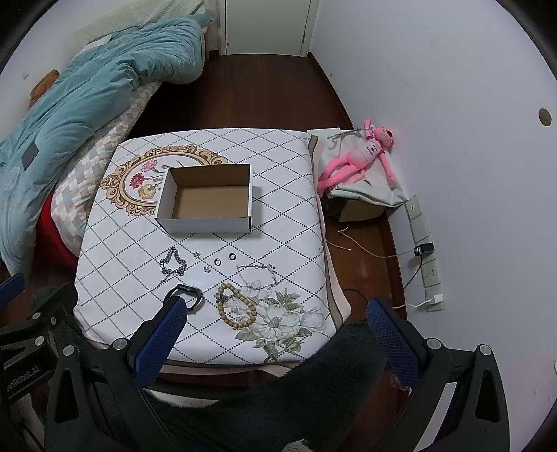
What's the camera depth reading for pixel 307,247?
(A) 0.94 m (B) 0.63 m (C) 0.42 m (D) 1.41 m
(C) 0.42 m
What's the camera depth reading for pixel 262,51?
(A) 2.47 m (B) 5.91 m (C) 3.82 m (D) 1.60 m
(D) 1.60 m
What's the camera depth reading for pixel 215,61?
(A) 0.69 m (B) 0.14 m (C) 0.31 m (D) 1.51 m
(D) 1.51 m
